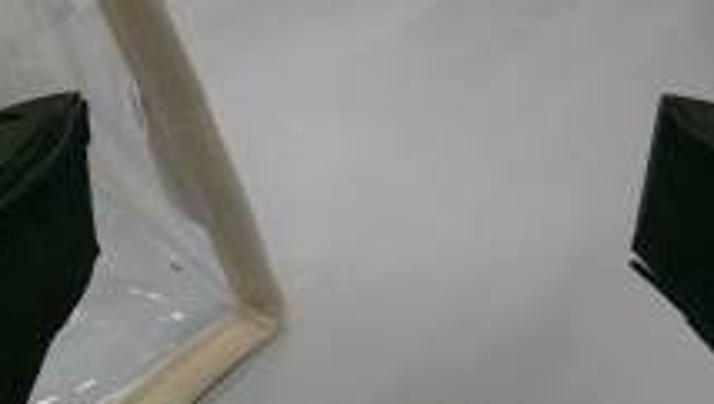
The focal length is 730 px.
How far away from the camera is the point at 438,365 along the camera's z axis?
6.55 inches

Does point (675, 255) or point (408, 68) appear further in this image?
point (408, 68)

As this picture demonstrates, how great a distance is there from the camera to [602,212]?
0.199 meters

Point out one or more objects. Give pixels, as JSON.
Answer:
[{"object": "clear plastic bin", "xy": [125, 48]}]

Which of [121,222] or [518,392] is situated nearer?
[518,392]

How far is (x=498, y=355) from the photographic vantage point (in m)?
0.168

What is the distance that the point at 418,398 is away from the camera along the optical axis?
0.161 metres

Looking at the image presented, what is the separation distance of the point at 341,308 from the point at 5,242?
0.366 ft

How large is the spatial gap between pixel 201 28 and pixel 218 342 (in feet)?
0.517

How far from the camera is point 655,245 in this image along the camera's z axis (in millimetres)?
98

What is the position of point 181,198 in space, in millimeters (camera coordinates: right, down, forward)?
(-39, -1, 159)

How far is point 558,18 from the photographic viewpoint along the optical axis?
27.5 centimetres

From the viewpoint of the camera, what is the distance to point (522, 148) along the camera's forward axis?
220mm

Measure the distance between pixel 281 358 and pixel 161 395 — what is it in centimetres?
2.8

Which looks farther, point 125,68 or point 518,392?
point 518,392

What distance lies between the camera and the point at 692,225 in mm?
91

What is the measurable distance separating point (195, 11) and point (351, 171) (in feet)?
0.416

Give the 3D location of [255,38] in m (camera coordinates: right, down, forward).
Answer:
(-0.040, -0.064, 0.277)
